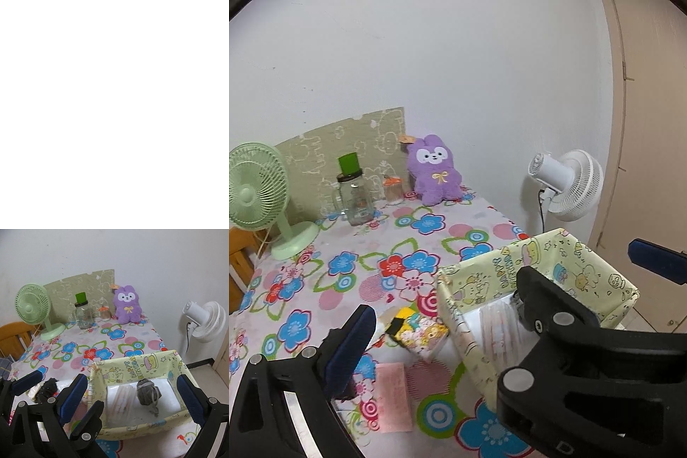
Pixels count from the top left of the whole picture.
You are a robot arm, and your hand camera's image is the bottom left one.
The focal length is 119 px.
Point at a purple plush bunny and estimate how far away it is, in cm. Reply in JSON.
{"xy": [128, 305], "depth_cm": 57.2}
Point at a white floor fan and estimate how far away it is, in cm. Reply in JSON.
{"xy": [204, 320], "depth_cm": 60.5}
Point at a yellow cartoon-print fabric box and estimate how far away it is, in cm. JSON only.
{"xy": [140, 365], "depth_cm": 26.5}
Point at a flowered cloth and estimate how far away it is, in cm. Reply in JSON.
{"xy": [98, 343], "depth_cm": 47.3}
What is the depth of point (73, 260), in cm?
48.0
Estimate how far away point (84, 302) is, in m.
0.520
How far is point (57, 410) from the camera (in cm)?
6.2
